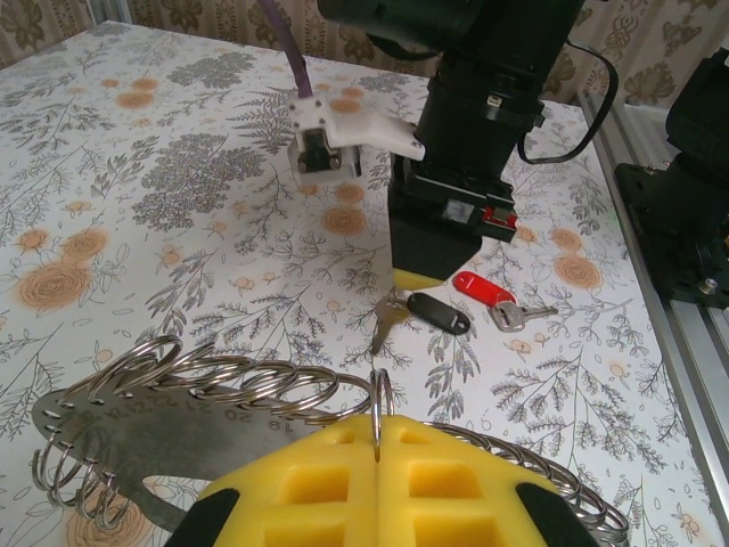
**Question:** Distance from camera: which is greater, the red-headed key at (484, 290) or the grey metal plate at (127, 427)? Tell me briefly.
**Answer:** The red-headed key is the farther one.

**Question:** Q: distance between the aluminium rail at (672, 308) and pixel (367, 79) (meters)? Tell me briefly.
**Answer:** 0.457m

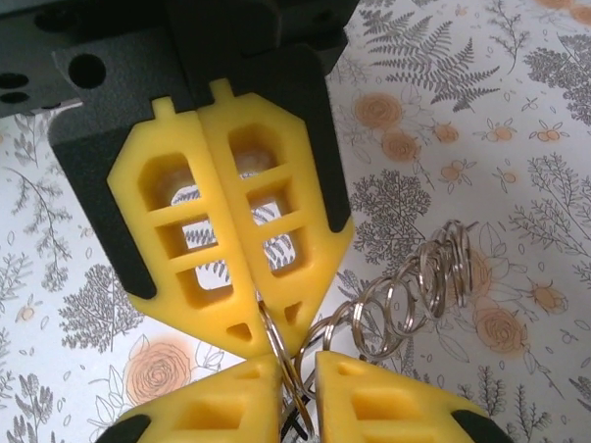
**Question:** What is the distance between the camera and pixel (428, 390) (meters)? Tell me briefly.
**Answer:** Estimated at 0.070m.

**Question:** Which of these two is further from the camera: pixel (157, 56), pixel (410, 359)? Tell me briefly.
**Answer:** I'd go with pixel (410, 359).

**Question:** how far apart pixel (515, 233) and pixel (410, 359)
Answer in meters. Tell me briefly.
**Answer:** About 0.114m.

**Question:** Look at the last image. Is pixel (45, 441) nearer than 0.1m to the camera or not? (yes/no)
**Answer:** No.

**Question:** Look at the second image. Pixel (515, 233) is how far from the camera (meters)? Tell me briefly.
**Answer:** Estimated at 0.256m.

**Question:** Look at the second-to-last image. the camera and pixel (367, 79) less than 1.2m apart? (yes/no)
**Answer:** Yes.

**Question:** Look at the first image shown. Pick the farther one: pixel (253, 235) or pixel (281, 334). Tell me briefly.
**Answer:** Pixel (253, 235) is farther.

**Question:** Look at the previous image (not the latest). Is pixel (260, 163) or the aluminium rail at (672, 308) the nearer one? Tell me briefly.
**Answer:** The aluminium rail at (672, 308) is closer to the camera.

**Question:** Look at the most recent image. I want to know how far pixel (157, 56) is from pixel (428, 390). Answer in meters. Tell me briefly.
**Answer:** About 0.079m, straight-line.

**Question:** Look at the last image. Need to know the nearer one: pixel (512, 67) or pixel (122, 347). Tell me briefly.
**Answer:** Pixel (122, 347) is closest.

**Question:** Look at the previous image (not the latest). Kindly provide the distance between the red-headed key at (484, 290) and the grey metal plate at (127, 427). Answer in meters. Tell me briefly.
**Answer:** It comes to 0.274m.

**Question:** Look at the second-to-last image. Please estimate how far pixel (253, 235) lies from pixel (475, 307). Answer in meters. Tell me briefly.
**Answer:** My estimate is 0.186m.

